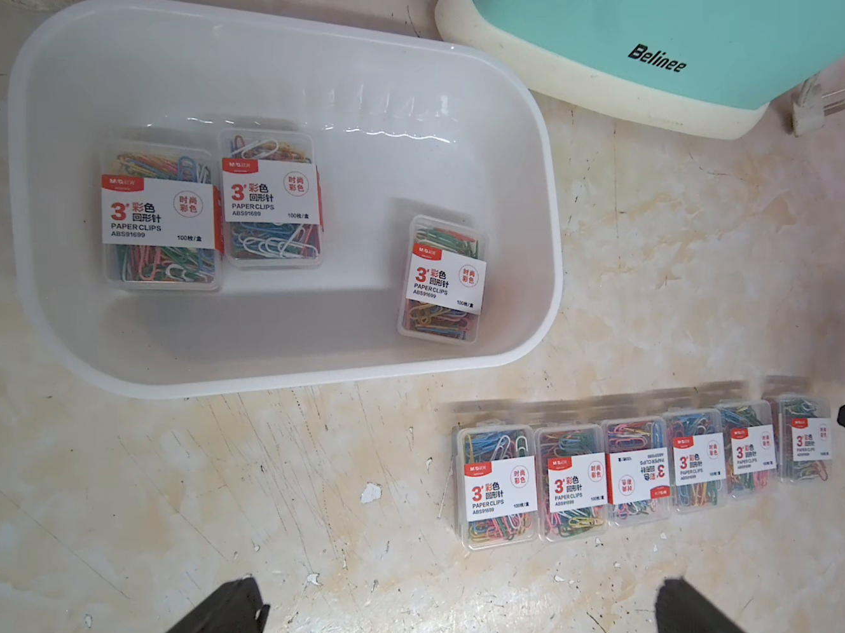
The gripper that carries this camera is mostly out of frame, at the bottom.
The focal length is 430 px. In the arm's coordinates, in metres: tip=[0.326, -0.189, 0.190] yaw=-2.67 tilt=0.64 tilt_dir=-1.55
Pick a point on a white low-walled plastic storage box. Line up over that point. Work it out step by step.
White low-walled plastic storage box: pixel (425, 125)
Going straight down, the gripper lands at: (359, 485)
Error right in the image ≈ 0.035 m
Error up in the image ≈ 0.211 m
Image right, in the arm's axes = (cos(yaw), sin(yaw)) = (cos(-2.67), sin(-2.67)) = (-0.891, -0.454)
Image up, in the arm's axes = (-sin(yaw), cos(yaw)) = (0.454, -0.891)
Move = error right × image right + error up × image up = 0.035 × (-0.891, -0.454) + 0.211 × (0.454, -0.891) = (0.065, -0.204) m
New position = tip + move = (0.326, -0.189) + (0.065, -0.204) = (0.391, -0.393) m
Distance to move = √(0.065² + (-0.204)²) = 0.214 m
Lined up before moving (within 0.02 m)? 0.214 ≥ 0.02, so no
